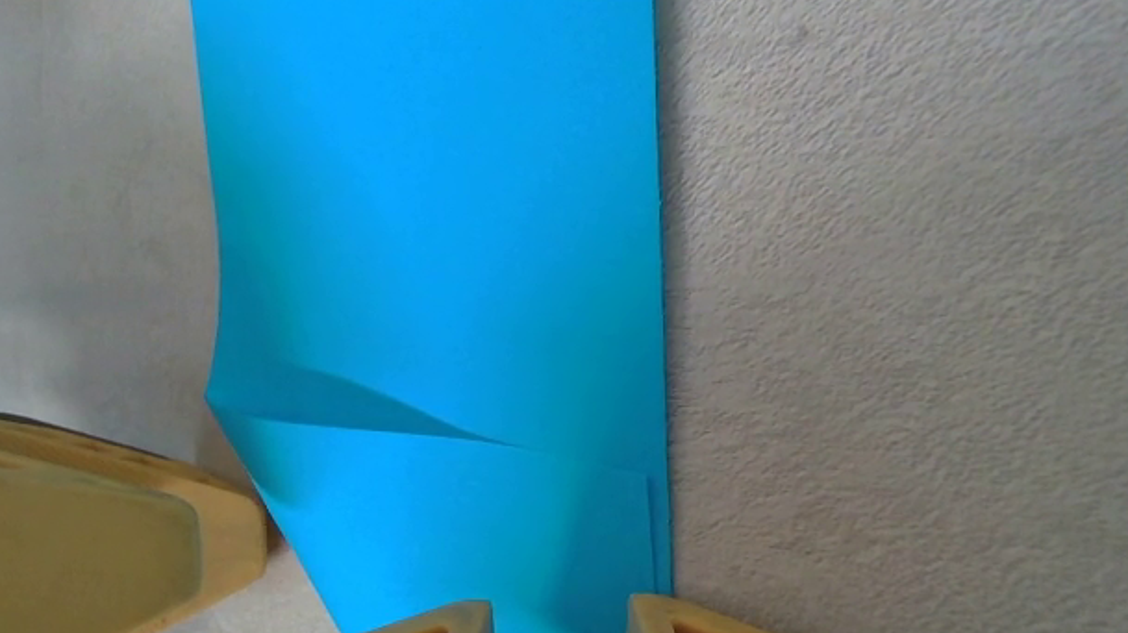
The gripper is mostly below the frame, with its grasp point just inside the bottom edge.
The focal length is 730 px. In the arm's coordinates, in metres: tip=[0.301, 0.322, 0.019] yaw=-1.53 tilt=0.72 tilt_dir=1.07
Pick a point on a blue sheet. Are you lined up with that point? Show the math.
Blue sheet: pixel (438, 385)
Where the gripper would land if it went straight down: (587, 615)
Gap right in the picture ≈ -0.027 m
Gap up in the picture ≈ 0.029 m
Picture right, in the arm's axes = (cos(yaw), sin(yaw)) = (cos(-1.53), sin(-1.53)) = (0.041, -0.999)
Picture up, in the arm's axes = (-sin(yaw), cos(yaw)) = (0.999, 0.041)
Move = gap right * picture right + gap up * picture up = -0.027 * (0.041, -0.999) + 0.029 * (0.999, 0.041) = (0.028, 0.028) m
Target = tip + move = (0.301, 0.322) + (0.028, 0.028) = (0.329, 0.350) m
Distance to move = sqrt(0.028^2 + 0.028^2) = 0.040 m
Lined up (within 0.02 m)? 0.040 >= 0.02, so no
